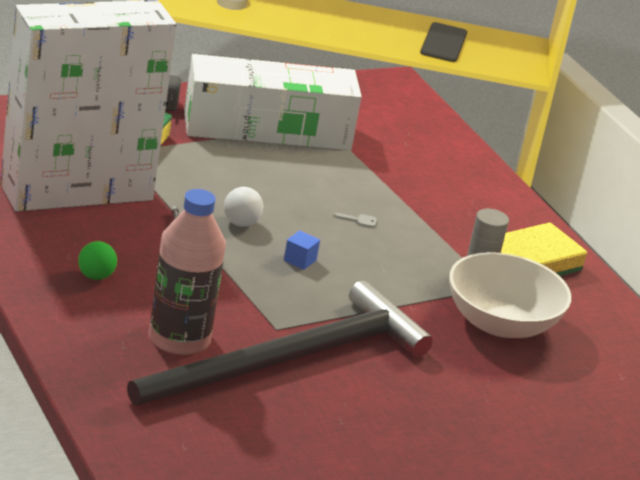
Not the length, the width: how wide is the box at (271,102)? I need it in metres. No need to be exact. 0.1 m.
real length of the box at (271,102)? I need it in metres. No need to be exact. 0.2 m.
Is the bottle's width under 0.025 m? No.
